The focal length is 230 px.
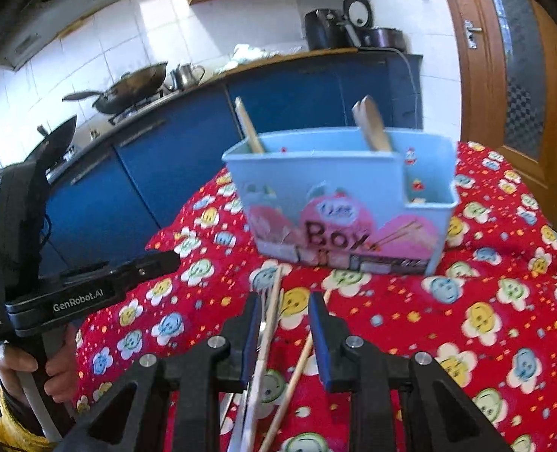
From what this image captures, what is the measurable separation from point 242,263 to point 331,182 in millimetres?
132

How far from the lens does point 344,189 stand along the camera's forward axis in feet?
0.501

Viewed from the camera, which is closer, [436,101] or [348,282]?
[348,282]

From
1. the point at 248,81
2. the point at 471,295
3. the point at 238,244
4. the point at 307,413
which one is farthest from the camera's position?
the point at 248,81

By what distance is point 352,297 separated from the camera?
0.566 feet

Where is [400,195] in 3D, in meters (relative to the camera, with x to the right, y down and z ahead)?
(0.081, -0.021, 0.138)

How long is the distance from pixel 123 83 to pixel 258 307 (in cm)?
84.0

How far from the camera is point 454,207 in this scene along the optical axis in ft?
0.424

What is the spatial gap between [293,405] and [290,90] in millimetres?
853

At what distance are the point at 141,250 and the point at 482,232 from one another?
0.867 m

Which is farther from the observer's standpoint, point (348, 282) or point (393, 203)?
point (348, 282)

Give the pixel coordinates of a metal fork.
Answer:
(262, 313)

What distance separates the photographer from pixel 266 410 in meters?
0.119

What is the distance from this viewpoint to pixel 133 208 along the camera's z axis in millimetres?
627

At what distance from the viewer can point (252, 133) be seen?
0.724 ft

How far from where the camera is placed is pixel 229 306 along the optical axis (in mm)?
198

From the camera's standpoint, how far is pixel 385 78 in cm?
90.4

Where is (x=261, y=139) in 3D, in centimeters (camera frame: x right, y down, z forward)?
(-1.7, -8.9, 22.6)
